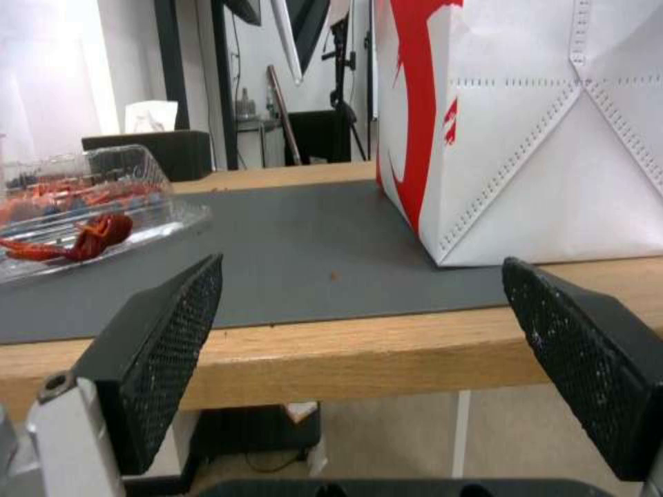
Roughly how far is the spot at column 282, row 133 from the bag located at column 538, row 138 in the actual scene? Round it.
242cm.
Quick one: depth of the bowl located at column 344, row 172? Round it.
The camera can't see the bowl from here.
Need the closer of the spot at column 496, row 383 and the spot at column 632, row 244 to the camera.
The spot at column 496, row 383.
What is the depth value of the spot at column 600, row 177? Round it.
23cm.
